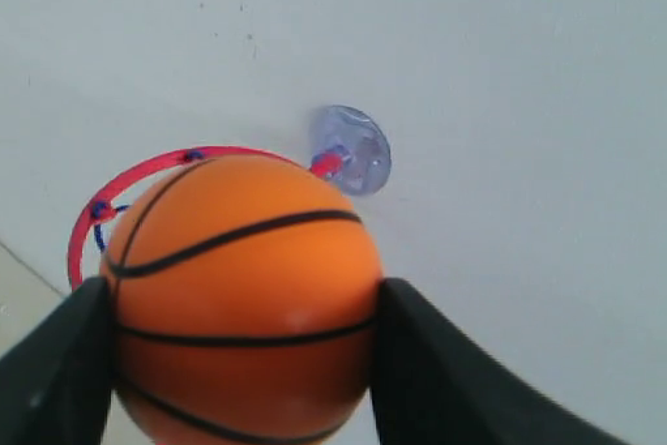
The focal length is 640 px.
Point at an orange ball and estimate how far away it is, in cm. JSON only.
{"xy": [242, 270], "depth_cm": 10.0}
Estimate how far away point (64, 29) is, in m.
0.38
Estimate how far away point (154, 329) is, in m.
0.10
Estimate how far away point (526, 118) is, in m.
0.22
